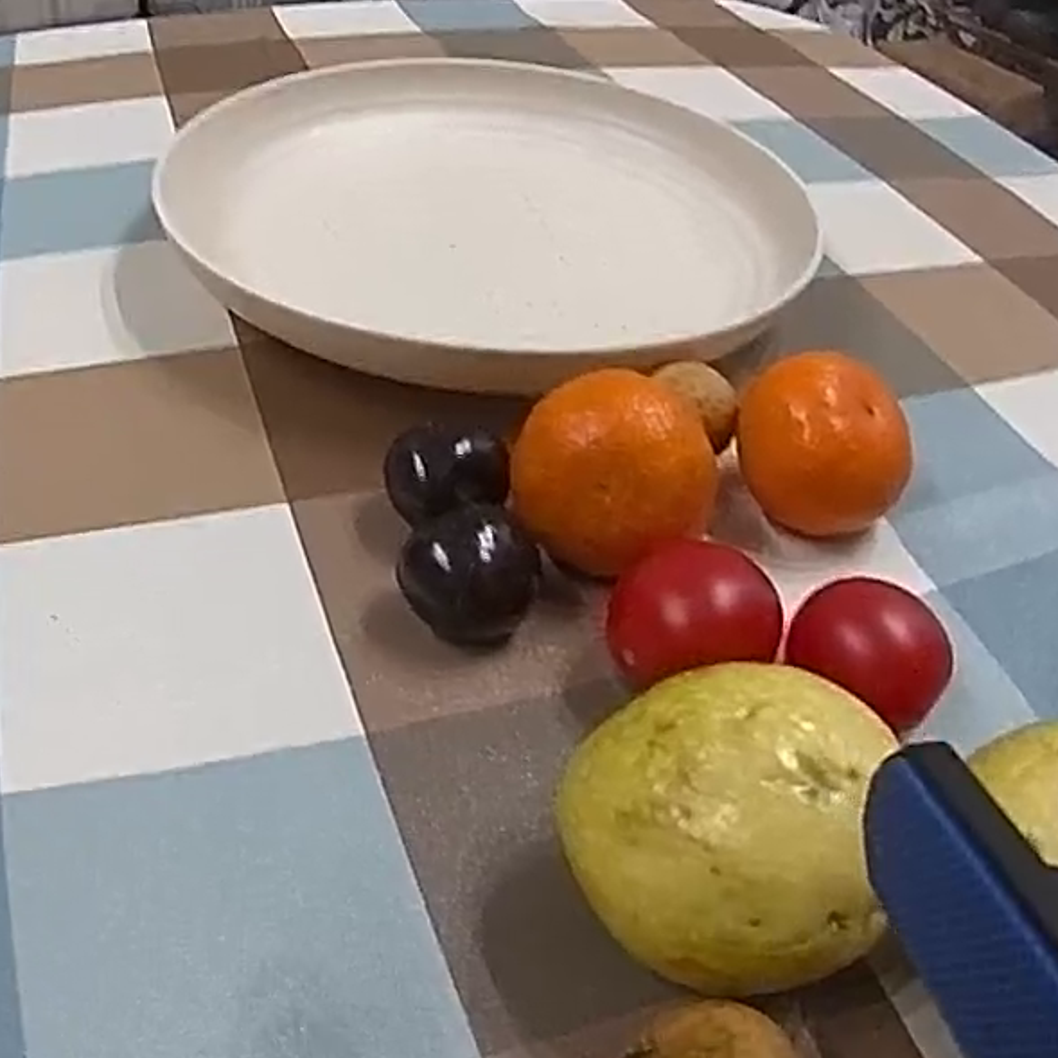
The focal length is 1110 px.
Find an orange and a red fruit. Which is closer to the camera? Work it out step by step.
Orange: pixel (818, 435), depth ~ 21.9 cm
Red fruit: pixel (868, 638), depth ~ 18.0 cm
Comparison: 18.0 < 21.9
Closer: red fruit
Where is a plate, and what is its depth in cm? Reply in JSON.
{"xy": [449, 223], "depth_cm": 34.3}
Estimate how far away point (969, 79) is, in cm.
146.0
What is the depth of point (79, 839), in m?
0.171
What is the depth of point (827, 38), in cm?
56.4
